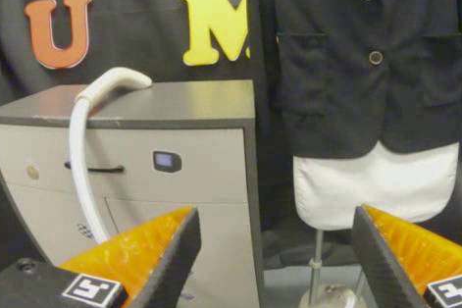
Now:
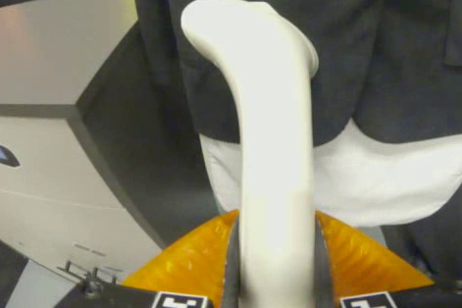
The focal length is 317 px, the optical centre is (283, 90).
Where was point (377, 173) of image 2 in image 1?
[397, 174]
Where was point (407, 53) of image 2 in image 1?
[403, 101]
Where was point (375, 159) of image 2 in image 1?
[395, 165]
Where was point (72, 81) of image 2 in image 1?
[242, 111]
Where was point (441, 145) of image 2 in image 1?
[433, 155]
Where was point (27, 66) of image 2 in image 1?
[195, 106]
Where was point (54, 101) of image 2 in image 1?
[234, 117]
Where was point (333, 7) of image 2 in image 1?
[365, 81]
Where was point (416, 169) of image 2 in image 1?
[422, 171]
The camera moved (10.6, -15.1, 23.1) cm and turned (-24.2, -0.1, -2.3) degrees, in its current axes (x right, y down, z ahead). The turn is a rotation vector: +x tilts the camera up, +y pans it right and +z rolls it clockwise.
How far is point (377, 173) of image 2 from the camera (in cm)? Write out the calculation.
Match in image 1: (397, 174)
Lens distortion: too large to triangulate
Depth by eye ~ 33.0 cm
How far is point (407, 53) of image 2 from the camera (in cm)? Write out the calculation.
Match in image 1: (403, 101)
Lens distortion: too large to triangulate
Depth by eye ~ 26.2 cm
